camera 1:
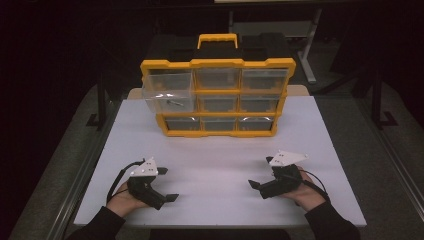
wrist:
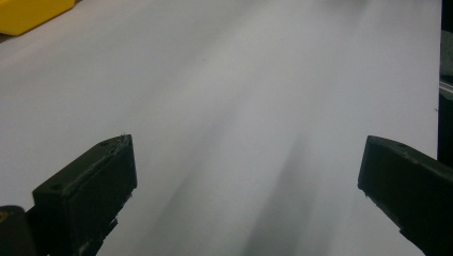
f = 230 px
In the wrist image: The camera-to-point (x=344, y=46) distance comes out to twenty-one centimetres.
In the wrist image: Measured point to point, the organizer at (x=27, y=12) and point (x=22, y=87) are six centimetres apart.
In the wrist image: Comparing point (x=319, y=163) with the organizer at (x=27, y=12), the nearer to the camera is point (x=319, y=163).
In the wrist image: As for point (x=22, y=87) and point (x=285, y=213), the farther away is point (x=22, y=87).
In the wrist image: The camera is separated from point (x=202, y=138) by fifteen centimetres.
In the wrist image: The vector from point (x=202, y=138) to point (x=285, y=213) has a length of seven centimetres.
